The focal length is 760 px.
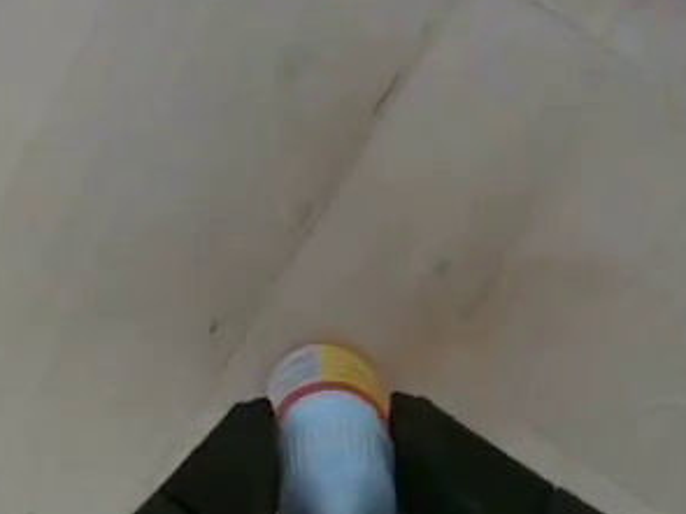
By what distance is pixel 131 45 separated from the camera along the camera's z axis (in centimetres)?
11.8

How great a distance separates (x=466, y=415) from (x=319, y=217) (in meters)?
0.042

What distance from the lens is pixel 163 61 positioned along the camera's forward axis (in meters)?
0.118

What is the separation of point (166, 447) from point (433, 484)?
0.064 meters

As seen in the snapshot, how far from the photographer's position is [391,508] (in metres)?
0.090

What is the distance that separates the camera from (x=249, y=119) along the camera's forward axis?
4.74 inches

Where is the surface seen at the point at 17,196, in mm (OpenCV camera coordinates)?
(-55, -10, 121)

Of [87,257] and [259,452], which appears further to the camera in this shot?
[87,257]

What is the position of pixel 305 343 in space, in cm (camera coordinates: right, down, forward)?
(-0.7, 1.5, 12.7)

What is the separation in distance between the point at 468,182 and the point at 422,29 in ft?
0.081

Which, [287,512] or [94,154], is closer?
[287,512]

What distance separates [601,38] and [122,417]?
9.9cm

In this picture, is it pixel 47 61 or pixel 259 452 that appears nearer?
pixel 259 452

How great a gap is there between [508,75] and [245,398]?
0.067 meters

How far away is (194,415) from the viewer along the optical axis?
0.128 meters

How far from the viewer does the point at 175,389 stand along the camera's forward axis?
0.419 feet

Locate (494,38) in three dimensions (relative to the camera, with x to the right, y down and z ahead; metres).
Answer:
(0.022, -0.033, 0.120)

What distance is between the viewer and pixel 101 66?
118mm

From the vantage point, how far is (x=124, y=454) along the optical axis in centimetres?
12.9

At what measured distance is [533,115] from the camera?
122 mm

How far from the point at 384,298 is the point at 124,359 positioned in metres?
0.046
